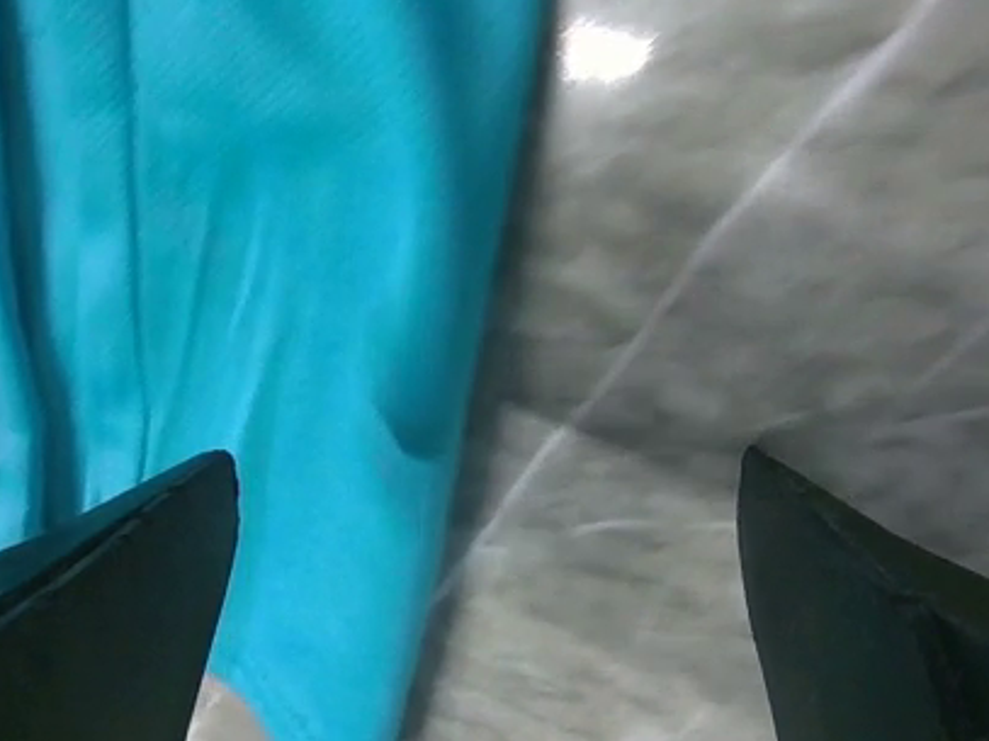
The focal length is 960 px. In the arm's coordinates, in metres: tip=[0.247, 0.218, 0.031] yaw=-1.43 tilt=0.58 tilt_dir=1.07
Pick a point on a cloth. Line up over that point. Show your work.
Cloth: at (127, 83)
Spot straight below the gripper: (539, 414)
Error right in the picture ≈ -0.069 m
Error up in the picture ≈ 0.051 m
Picture right, in the arm's axes = (cos(yaw), sin(yaw)) = (cos(-1.43), sin(-1.43)) = (0.140, -0.990)
Picture up, in the arm's axes = (-sin(yaw), cos(yaw)) = (0.990, 0.140)
Move = error right × picture right + error up × picture up = -0.069 × (0.140, -0.990) + 0.051 × (0.990, 0.140) = (0.041, 0.075) m
New position = tip + move = (0.247, 0.218) + (0.041, 0.075) = (0.288, 0.293) m
Distance to move = √(0.041² + 0.075²) = 0.085 m
Lined up to begin with (within 0.02 m)? 0.085 ≥ 0.02, so no
